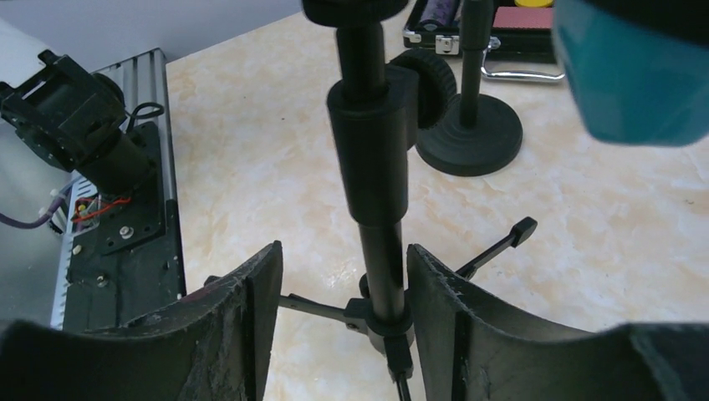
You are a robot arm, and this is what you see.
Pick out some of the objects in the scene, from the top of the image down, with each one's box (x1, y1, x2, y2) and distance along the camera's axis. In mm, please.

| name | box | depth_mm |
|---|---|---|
| black toolbox | [403, 0, 555, 63] | 410 |
| black round base stand | [416, 94, 523, 177] | 363 |

